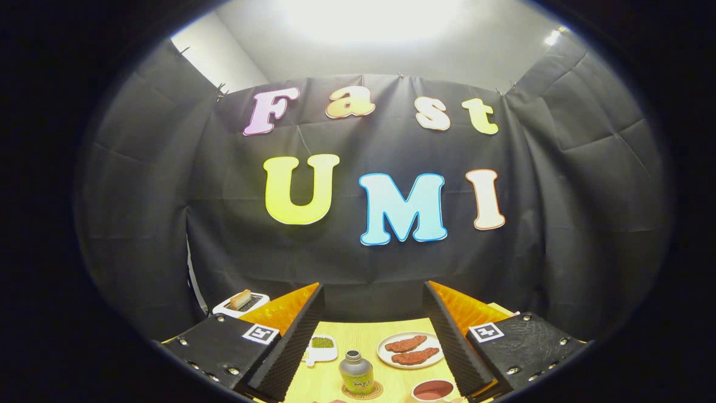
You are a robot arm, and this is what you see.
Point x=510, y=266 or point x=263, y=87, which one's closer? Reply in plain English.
Between point x=263, y=87 and point x=510, y=266, the one closer to the camera is point x=510, y=266.

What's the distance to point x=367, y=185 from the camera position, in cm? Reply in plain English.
The distance between the lens and point x=367, y=185 is 70.3cm.

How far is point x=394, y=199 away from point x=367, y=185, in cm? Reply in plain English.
The distance separating point x=394, y=199 and point x=367, y=185 is roughly 11.1cm.

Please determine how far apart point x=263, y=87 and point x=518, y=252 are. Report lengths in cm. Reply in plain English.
The distance separating point x=263, y=87 and point x=518, y=252 is roughly 161.1cm.

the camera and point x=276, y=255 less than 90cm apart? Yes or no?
Yes

